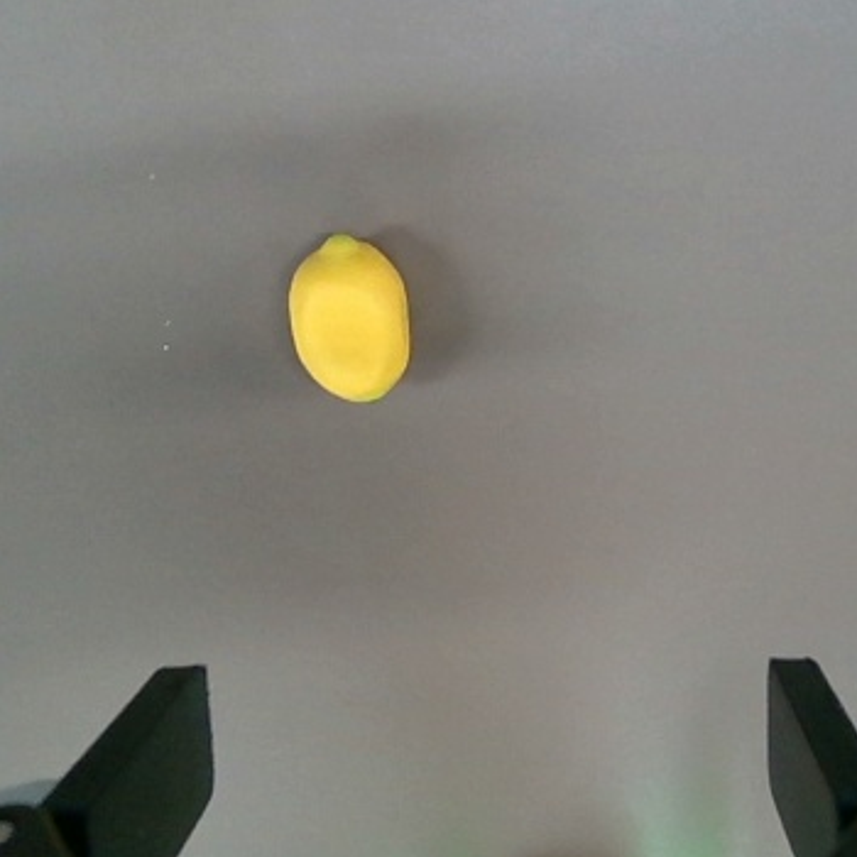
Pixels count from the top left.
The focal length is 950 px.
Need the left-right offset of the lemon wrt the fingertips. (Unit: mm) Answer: left: 91
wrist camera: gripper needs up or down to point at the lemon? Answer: up
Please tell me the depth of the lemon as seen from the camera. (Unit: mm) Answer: 481
